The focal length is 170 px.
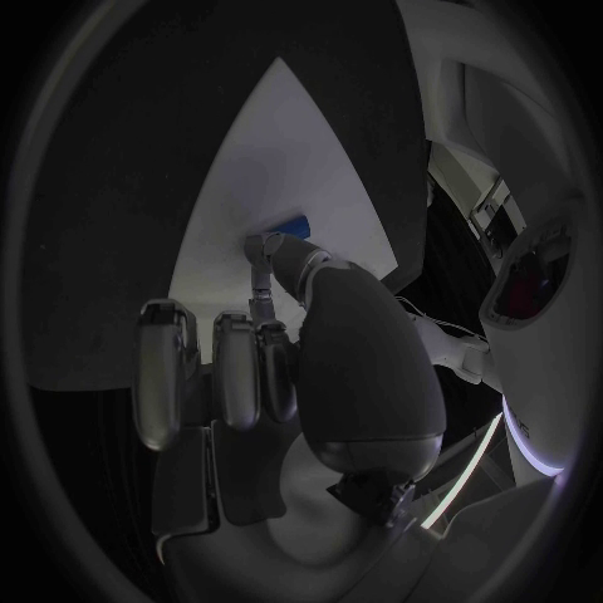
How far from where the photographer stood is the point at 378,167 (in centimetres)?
11.9

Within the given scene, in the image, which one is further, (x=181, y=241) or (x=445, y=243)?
(x=445, y=243)

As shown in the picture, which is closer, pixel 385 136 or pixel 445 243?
pixel 385 136

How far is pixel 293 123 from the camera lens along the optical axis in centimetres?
7.4

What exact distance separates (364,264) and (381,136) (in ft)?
0.586

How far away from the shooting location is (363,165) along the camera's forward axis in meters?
0.113

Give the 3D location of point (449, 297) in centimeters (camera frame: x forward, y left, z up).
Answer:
(92.5, -109.3, 2.1)

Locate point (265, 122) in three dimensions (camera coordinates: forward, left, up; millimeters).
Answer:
(68, 16, 74)

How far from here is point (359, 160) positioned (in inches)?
4.26

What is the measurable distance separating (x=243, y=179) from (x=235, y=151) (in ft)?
0.053

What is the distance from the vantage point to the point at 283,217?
127 millimetres

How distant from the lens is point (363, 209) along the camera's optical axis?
0.155m

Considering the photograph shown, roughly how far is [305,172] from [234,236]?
6.5 centimetres

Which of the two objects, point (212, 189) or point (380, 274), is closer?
point (212, 189)

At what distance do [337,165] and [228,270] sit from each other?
4.57 inches

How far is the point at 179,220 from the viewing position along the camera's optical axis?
0.294 feet

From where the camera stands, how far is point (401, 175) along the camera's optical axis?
13.4 cm
